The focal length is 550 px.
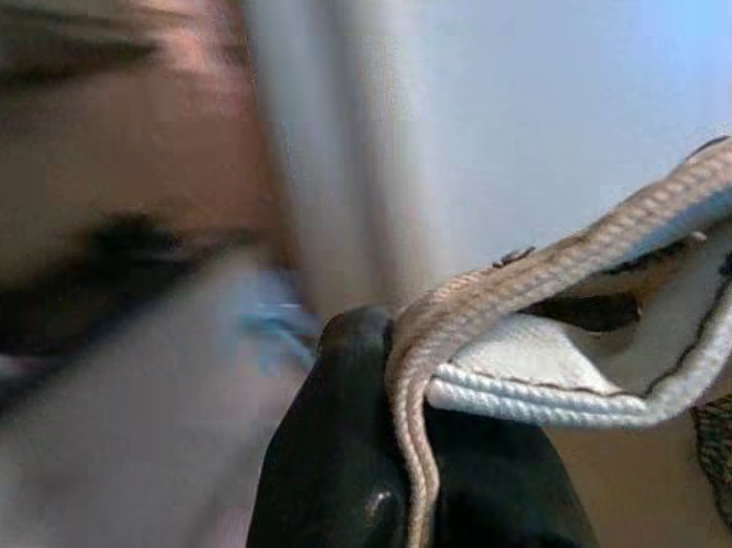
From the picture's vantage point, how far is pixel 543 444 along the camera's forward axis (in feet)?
0.21

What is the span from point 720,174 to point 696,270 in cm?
1.2

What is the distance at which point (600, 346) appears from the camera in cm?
6.3

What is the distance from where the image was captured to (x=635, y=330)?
0.208ft

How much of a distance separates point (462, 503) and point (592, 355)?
2.2 centimetres

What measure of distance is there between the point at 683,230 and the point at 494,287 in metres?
0.02

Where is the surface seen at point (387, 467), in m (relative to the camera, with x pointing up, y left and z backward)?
(-0.020, -0.002, -0.056)

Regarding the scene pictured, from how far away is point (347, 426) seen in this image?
0.190ft

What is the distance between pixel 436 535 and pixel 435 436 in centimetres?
1.0

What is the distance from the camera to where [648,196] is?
0.186ft

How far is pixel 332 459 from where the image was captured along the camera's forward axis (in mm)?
56

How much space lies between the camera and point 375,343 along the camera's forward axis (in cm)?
6.8

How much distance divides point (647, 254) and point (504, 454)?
28mm

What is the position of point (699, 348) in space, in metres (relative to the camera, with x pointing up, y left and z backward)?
(-0.008, -0.035, -0.058)

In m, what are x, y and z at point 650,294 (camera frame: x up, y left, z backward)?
(-0.002, -0.033, -0.065)

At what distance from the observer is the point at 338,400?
6.1 cm

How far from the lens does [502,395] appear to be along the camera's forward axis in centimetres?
5.7

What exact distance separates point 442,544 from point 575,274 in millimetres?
32
